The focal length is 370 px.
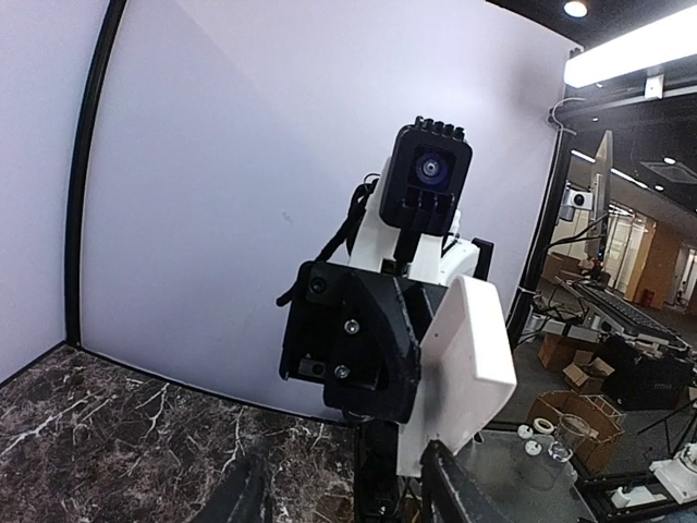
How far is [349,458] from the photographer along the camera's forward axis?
25.26 inches

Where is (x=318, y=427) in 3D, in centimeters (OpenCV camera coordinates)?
(-4.3, 33.7, 71.5)

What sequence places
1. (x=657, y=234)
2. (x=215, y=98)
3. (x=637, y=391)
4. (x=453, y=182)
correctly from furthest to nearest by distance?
(x=657, y=234) → (x=637, y=391) → (x=215, y=98) → (x=453, y=182)

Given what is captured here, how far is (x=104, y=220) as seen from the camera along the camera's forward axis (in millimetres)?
737

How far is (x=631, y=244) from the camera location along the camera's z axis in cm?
329.8

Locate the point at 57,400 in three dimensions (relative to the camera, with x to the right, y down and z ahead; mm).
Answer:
(-539, 262, 539)

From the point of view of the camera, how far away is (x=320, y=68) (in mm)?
651

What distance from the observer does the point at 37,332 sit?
649mm

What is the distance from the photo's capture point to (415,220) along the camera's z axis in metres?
0.176

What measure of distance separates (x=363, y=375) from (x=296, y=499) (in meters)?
0.487

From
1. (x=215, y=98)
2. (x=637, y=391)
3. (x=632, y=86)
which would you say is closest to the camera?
(x=632, y=86)

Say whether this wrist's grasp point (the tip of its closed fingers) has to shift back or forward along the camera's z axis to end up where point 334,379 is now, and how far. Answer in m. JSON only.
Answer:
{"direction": "forward", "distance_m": 0.072}

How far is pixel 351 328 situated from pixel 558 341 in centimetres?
365.3

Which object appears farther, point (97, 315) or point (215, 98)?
point (97, 315)

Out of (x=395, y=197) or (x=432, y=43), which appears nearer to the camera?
(x=395, y=197)

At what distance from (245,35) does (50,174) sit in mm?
505

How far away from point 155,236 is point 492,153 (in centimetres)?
72.1

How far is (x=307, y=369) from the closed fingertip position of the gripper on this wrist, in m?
0.100

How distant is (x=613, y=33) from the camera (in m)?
0.361

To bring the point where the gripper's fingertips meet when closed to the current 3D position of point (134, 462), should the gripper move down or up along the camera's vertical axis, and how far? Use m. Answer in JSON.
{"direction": "down", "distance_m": 0.270}

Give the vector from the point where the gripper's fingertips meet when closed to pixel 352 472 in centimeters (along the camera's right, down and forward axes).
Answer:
(2.1, 32.3, 51.0)

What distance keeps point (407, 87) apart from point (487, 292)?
2.189 feet

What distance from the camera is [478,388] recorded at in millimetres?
68

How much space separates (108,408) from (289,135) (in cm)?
63.1

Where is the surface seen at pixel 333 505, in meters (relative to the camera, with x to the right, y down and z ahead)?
(-0.009, 0.390, 0.516)

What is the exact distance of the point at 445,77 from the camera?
645 millimetres

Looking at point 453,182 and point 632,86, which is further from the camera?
point 632,86
